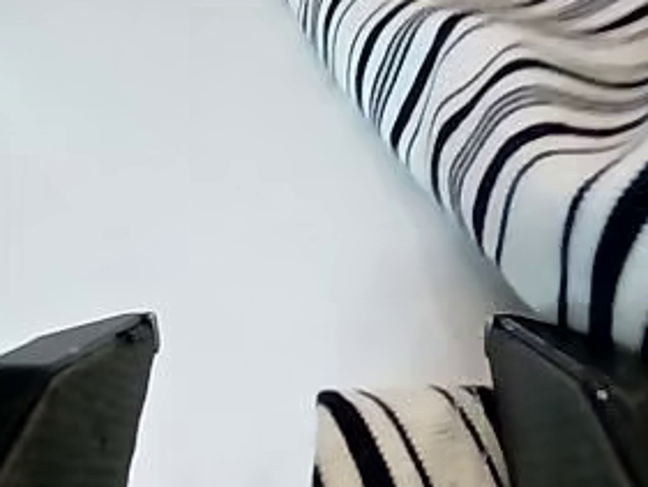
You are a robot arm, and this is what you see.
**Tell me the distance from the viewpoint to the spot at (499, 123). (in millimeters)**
about 113 millimetres

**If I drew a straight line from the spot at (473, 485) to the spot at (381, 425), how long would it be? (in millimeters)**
about 14 millimetres

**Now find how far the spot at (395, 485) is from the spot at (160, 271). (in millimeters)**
about 87 millimetres

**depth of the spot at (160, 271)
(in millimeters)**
about 158 millimetres

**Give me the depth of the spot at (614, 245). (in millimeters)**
about 85 millimetres

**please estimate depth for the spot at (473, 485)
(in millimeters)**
about 87 millimetres

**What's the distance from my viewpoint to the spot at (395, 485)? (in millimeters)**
about 88 millimetres

